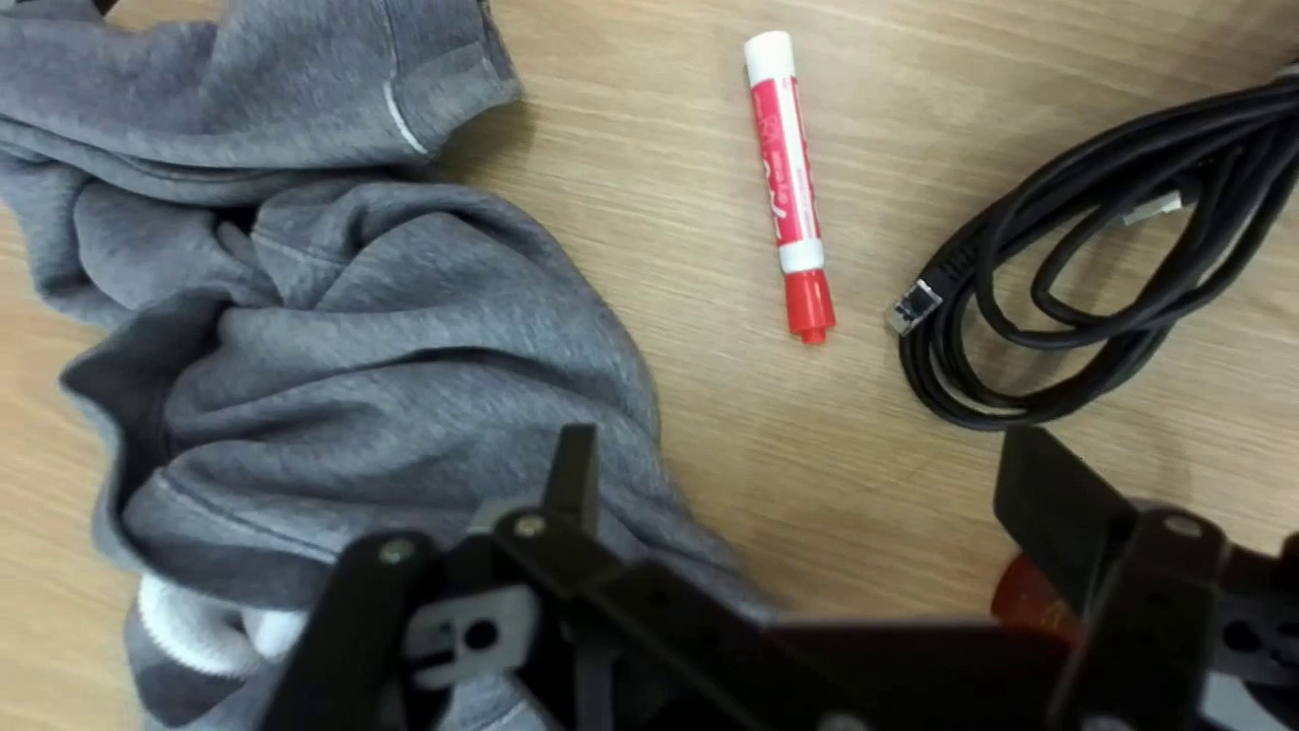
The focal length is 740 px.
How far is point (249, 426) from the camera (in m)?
0.266
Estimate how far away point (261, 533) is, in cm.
23.5
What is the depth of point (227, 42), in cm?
29.7
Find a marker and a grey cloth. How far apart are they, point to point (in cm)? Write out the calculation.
Marker: at (768, 49), depth ≈ 27.6 cm
Grey cloth: at (340, 374), depth ≈ 25.7 cm
Offset across the image ≈ 19.3 cm
Depth offset = 27.6 - 25.7 = 1.9 cm
Straight-line distance = √(offset across the image² + depth offset²) = √(19.3² + 1.9²) = 19.4 cm
